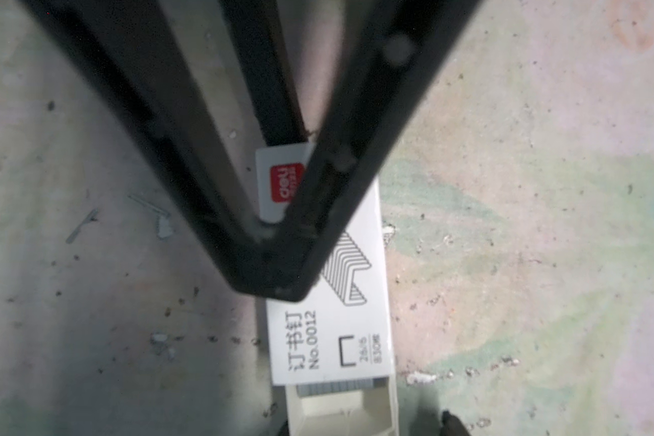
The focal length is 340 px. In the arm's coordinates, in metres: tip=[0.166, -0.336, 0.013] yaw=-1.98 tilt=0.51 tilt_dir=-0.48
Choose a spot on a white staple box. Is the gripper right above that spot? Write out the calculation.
White staple box: at (328, 324)
Going straight down, the gripper lands at: (366, 431)
Offset right in the picture ≈ -0.010 m
Offset up in the picture ≈ 0.031 m
Picture right, in the arm's axes = (cos(yaw), sin(yaw)) = (cos(-1.98), sin(-1.98)) = (-0.398, -0.917)
Picture up, in the arm's axes = (-sin(yaw), cos(yaw)) = (0.917, -0.398)
Move = offset right × picture right + offset up × picture up = -0.010 × (-0.398, -0.917) + 0.031 × (0.917, -0.398) = (0.032, -0.003) m
New position = tip + move = (0.166, -0.336) + (0.032, -0.003) = (0.198, -0.339) m
Length of the move = √(0.032² + (-0.003)²) = 0.032 m
Lined up (within 0.02 m)? 0.032 ≥ 0.02, so no
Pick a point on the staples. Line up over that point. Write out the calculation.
Staples: at (335, 385)
Going straight down, the gripper lands at: (366, 431)
Offset right in the picture ≈ -0.008 m
Offset up in the picture ≈ 0.017 m
Picture right, in the arm's axes = (cos(yaw), sin(yaw)) = (cos(-1.98), sin(-1.98)) = (-0.398, -0.917)
Picture up, in the arm's axes = (-sin(yaw), cos(yaw)) = (0.917, -0.398)
Move = offset right × picture right + offset up × picture up = -0.008 × (-0.398, -0.917) + 0.017 × (0.917, -0.398) = (0.019, 0.001) m
New position = tip + move = (0.166, -0.336) + (0.019, 0.001) = (0.185, -0.335) m
Length of the move = √(0.019² + 0.001²) = 0.019 m
Already lined up (within 0.02 m)? 0.019 < 0.02, so yes
